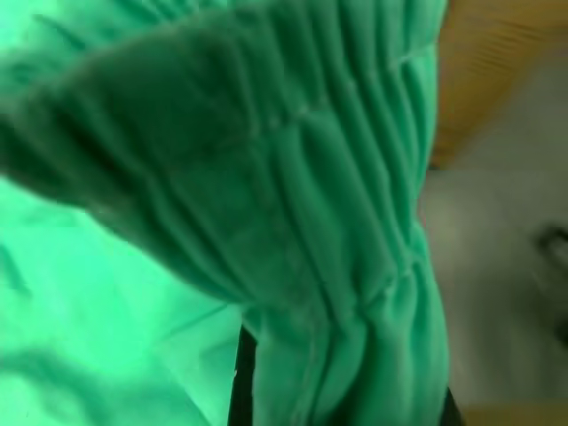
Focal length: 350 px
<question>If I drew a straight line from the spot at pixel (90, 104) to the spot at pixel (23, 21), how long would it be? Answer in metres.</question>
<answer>0.027</answer>
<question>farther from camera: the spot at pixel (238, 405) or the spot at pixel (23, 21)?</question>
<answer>spot at pixel (23, 21)</answer>
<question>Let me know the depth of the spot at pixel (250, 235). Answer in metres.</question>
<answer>0.085</answer>
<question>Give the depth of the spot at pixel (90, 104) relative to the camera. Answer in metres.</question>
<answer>0.080</answer>
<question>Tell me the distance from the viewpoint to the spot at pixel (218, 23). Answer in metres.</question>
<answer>0.079</answer>
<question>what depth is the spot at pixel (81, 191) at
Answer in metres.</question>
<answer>0.065</answer>
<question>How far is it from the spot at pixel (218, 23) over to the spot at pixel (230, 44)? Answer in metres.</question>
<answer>0.006</answer>
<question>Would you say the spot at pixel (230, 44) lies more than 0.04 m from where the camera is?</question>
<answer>Yes</answer>
